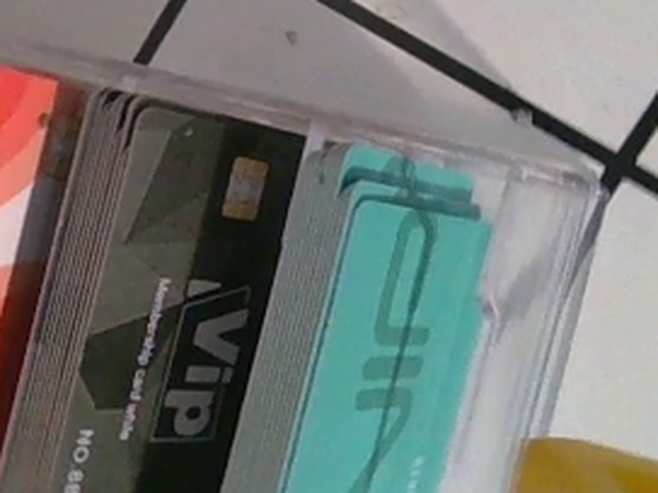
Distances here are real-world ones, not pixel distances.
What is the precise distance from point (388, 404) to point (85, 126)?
71 mm

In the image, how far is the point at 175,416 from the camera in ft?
0.547

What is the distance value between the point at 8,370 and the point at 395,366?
66 millimetres

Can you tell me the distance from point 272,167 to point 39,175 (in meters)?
0.040

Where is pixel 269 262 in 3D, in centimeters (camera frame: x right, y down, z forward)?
(-1.1, 0.3, 17.3)

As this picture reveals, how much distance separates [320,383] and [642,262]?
8.0 centimetres

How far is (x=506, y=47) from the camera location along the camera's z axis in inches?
8.10

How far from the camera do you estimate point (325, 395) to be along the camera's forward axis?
0.525 ft

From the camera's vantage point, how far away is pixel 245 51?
0.215m

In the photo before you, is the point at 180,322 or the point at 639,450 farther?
the point at 639,450

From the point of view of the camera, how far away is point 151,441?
16.5cm

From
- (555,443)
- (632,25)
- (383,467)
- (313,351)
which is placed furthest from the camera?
(632,25)

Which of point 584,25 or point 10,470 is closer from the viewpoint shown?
point 10,470

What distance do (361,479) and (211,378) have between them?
0.031m

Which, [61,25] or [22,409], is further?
[61,25]

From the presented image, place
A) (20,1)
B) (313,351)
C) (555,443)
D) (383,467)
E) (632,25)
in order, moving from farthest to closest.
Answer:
1. (20,1)
2. (632,25)
3. (383,467)
4. (313,351)
5. (555,443)

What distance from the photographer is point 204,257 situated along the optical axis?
0.163 metres

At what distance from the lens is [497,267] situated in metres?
0.208

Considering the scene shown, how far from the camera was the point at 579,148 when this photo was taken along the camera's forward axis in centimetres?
20.5

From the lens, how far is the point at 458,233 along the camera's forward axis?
17.7cm

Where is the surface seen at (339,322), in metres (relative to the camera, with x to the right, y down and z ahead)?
(0.001, 0.012, 0.158)

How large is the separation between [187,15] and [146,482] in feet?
0.348

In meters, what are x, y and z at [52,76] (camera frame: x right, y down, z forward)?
(-0.045, -0.028, 0.151)
